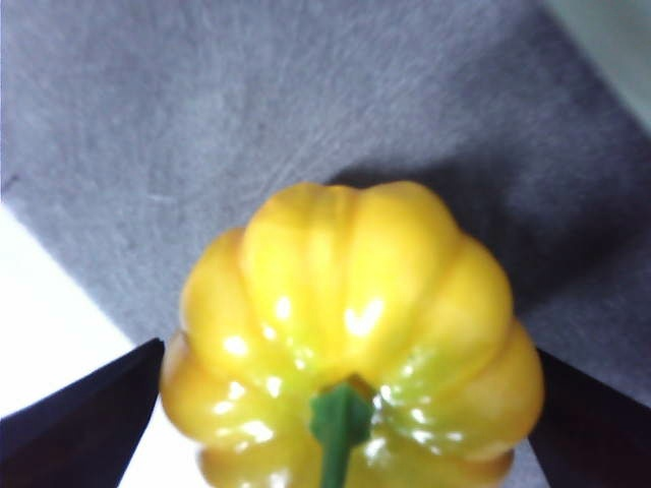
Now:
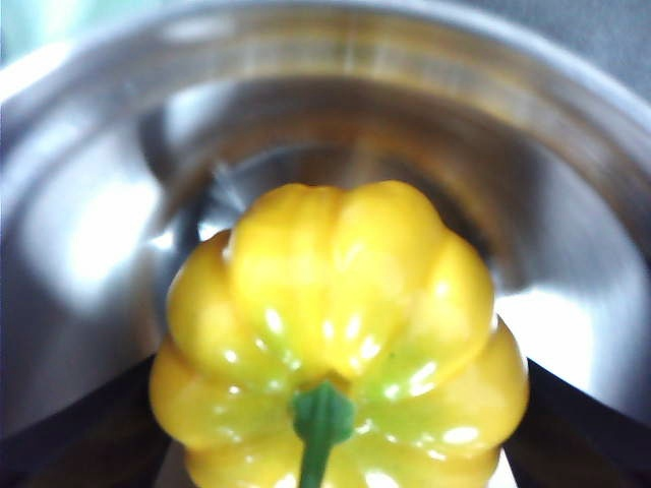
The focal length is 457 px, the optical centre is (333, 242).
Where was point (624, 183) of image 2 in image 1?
out of view
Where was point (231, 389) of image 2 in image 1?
moved
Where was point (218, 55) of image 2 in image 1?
out of view
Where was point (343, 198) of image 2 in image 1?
moved
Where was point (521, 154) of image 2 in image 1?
out of view
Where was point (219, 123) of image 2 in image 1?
out of view
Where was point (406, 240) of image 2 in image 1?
moved
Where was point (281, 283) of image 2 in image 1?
moved
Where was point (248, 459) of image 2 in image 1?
moved
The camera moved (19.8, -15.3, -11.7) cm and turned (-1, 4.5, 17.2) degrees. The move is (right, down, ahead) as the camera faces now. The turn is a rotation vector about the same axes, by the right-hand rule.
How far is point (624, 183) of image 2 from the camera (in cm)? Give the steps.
In image 1: out of view, so can't triangulate
Depth ~ 12.6 cm
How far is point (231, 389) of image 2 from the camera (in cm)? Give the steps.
In image 1: it moved, so can't triangulate
Depth ~ 8.7 cm
